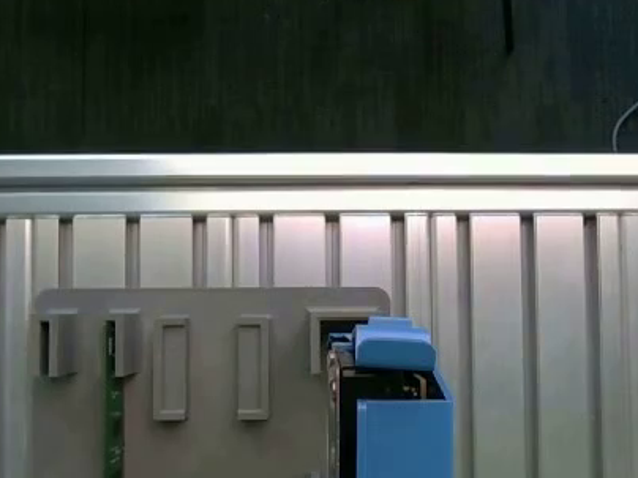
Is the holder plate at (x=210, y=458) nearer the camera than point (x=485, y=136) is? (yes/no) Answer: Yes
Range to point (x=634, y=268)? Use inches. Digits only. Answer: 14.8
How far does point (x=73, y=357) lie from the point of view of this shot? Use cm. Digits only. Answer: 35.4
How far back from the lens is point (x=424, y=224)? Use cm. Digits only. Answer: 37.9
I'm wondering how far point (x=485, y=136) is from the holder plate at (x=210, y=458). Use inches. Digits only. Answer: 39.4
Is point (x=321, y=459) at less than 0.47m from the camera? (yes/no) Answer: Yes
